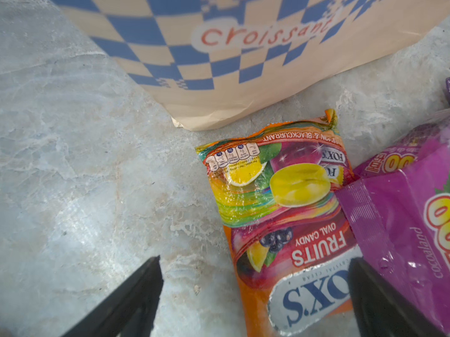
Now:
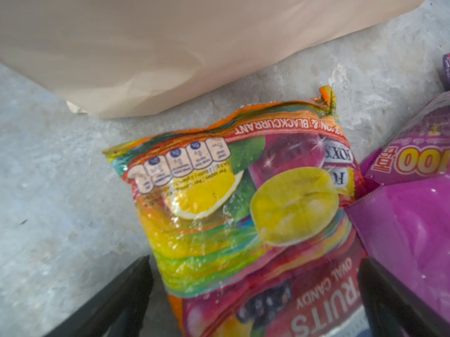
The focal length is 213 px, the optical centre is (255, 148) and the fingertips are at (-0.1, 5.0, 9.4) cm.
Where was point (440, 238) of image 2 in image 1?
[403, 218]
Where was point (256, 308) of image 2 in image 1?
[271, 240]
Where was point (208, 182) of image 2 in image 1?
[247, 166]
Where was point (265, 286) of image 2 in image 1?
[276, 228]
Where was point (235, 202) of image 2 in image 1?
[261, 179]
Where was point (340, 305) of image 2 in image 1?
[325, 250]
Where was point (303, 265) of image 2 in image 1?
[300, 220]
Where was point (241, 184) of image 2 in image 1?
[265, 170]
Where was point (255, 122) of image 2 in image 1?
[275, 134]
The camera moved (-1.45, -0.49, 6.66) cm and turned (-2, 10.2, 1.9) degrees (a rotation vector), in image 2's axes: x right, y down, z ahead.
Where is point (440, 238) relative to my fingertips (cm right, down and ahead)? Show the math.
In image 1: (403, 218)
Lens distortion: small
Without the rotation = (403, 218) rotated by (2, -10.2, -1.9) degrees = (353, 200)
Disparity in x = 353 − 440 = -87 px
Pixels from centre = 353 − 255 = 98 px
Depth = (focal length × move right − pixels from centre × move ahead) ÷ disparity = (213 × (-1.45) − 98 × 6.66) ÷ (-87) = (-308.85 − 652.68) ÷ (-87) = -961.53 ÷ (-87) = 11.1 cm
Right of the camera ≈ 9.7 cm
Down from the camera ≈ 4.4 cm
Offset = (right, down, depth) − fingertips = (9.7, 4.4, 11.1) − (-0.1, 5.0, 9.4) = (9.8, -0.6, 1.7) cm
Is that point where the fingertips would close? no
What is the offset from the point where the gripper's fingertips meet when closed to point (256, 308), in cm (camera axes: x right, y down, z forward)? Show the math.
In image 1: (271, 240)
Lens distortion: small
Without the rotation = (271, 240) rotated by (2, -10.2, -1.9) degrees = (236, 231)
Disparity in y = 231 − 308 = -77 px
Pixels from centre = 231 − 148 = 83 px
Depth = (focal length × move down − pixels from centre × move ahead) ÷ disparity = (213 × (-0.49) − 83 × 6.66) ÷ (-77) = (-104.37 − 552.78) ÷ (-77) = -657.15 ÷ (-77) = 8.5 cm
Right of the camera ≈ 0.1 cm
Down from the camera ≈ 6.0 cm
Offset = (right, down, depth) − fingertips = (0.1, 6.0, 8.5) − (-0.1, 5.0, 9.4) = (0.2, 1.0, -0.9) cm
Is that point where the fingertips would close? yes
